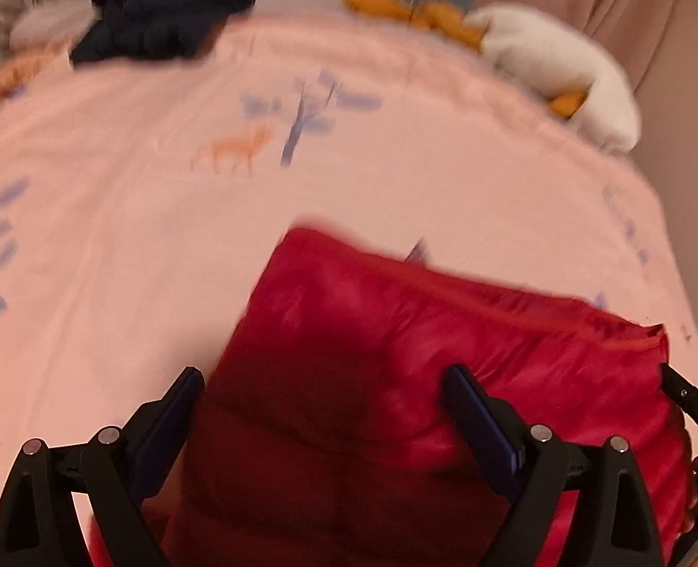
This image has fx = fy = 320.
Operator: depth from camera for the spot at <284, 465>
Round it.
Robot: The camera is 9 centimeters from the spot at <284, 465>.
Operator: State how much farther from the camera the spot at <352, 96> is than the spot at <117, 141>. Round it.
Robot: 13 centimeters farther.
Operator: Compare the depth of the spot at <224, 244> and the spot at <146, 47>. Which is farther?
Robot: I think the spot at <146, 47>.
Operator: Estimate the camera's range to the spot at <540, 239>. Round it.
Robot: About 28 centimeters from the camera.
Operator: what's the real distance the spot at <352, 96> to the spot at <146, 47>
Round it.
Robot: Just about 30 centimeters.
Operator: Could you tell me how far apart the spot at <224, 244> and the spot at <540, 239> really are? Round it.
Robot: Close to 29 centimeters.
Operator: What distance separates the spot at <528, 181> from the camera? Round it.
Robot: The spot at <528, 181> sits about 35 centimeters away.
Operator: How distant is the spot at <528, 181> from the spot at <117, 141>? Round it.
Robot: ~46 centimeters
